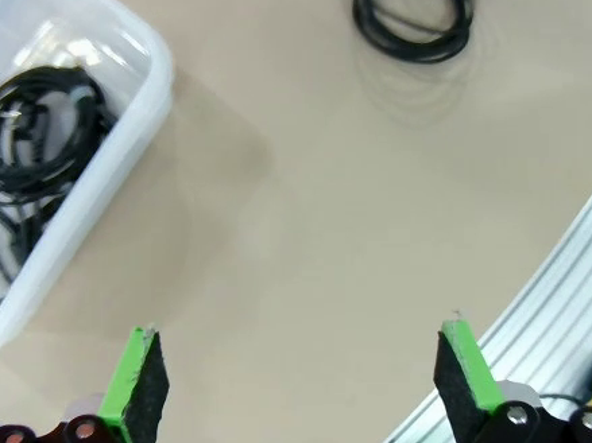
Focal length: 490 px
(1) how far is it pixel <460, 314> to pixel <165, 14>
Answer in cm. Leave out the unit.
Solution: 40.8
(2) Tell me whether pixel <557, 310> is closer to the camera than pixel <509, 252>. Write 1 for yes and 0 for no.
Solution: 0
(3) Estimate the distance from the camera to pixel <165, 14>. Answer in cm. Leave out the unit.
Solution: 44.0
